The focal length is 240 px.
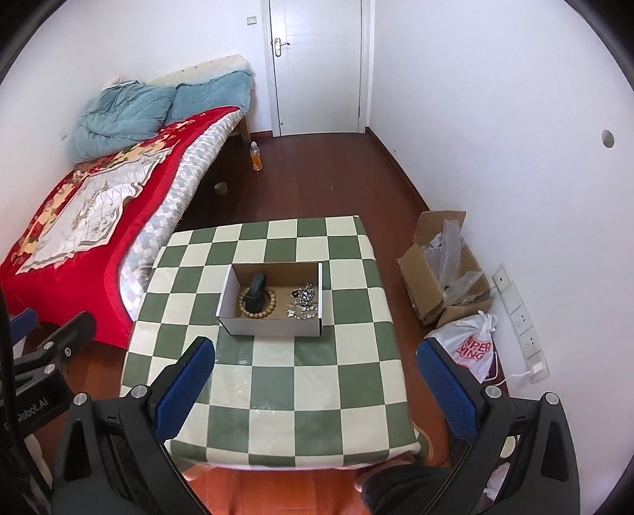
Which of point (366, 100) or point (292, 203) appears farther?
point (366, 100)

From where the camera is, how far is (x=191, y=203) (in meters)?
1.522

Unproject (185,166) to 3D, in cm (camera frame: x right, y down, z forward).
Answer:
(-58.7, -46.1, 92.1)

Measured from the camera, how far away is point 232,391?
1.251ft

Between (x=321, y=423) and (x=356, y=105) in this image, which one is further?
(x=356, y=105)

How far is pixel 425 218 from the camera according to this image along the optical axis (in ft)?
2.950

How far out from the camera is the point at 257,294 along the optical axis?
18.14 inches

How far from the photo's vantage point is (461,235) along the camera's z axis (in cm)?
95.3

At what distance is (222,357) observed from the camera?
1.386ft

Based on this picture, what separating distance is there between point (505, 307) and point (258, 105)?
8.211 ft

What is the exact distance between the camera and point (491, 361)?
67.2cm

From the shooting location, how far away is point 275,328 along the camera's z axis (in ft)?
1.388

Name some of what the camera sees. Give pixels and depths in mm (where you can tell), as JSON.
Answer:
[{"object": "wooden bead bracelet", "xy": [260, 307]}, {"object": "small cardboard box", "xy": [274, 327], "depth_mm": 420}]

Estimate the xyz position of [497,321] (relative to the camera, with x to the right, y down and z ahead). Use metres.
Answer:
(0.710, 0.206, 0.745)

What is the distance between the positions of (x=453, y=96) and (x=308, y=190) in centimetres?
108.0

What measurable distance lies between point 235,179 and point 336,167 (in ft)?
2.541

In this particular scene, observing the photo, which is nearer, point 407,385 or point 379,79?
point 407,385

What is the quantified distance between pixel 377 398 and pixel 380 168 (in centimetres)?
177.2
